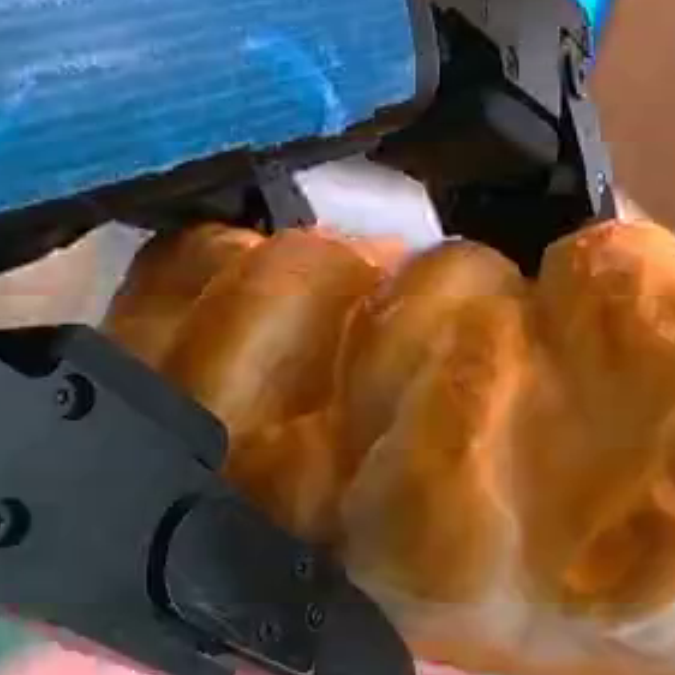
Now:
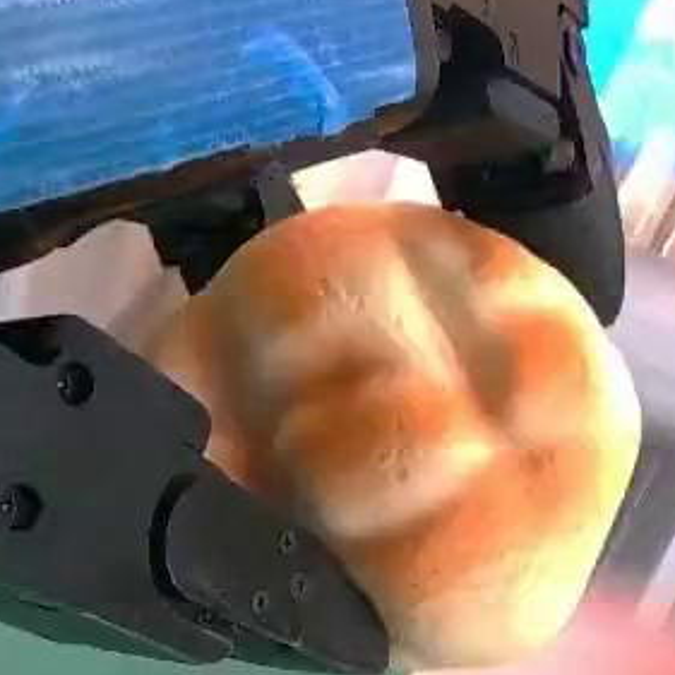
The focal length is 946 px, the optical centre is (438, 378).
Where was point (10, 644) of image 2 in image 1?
out of view
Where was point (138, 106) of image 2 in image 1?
on the gripper
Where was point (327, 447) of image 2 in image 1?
moved
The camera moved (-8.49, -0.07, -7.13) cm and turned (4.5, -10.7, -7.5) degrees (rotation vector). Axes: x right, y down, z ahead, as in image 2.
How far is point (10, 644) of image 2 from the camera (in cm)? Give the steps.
Same point in image 1: out of view, so can't triangulate
Depth ≈ 37.5 cm
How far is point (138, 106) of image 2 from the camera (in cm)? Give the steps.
Same point in image 1: it moves with the camera, so can't triangulate
Depth ≈ 6.1 cm
